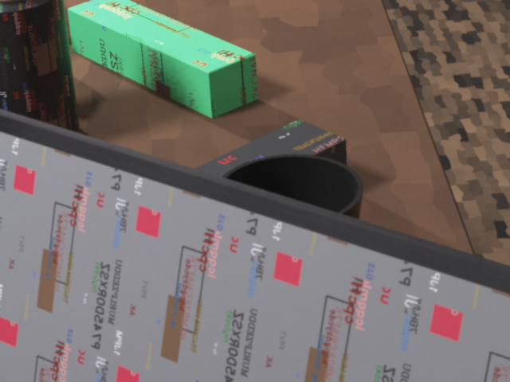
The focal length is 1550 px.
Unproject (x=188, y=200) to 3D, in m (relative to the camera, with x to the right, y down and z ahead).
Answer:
(-0.029, 0.004, 0.685)

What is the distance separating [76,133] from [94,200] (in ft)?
0.113

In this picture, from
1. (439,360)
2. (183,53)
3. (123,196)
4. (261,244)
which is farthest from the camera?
(183,53)

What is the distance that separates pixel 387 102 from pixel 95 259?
1.635 feet

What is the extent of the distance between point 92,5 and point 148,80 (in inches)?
4.08

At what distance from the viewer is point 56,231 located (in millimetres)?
733

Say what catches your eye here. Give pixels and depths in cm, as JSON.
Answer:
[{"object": "box", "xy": [165, 55], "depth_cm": 118.6}]

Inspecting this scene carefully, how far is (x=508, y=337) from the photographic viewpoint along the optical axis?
60.0cm

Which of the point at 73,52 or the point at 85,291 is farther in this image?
the point at 73,52

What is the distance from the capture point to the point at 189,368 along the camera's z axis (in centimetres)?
69.5

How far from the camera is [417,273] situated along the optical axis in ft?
2.038

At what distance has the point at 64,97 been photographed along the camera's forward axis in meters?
1.122

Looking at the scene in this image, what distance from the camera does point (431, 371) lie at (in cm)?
62.2

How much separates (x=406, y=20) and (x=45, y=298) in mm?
2834

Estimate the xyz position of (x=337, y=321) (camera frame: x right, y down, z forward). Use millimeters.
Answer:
(34, 54, 646)

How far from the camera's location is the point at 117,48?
123.7cm

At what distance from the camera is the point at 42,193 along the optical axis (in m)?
0.736

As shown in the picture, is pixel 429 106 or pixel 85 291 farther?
pixel 429 106
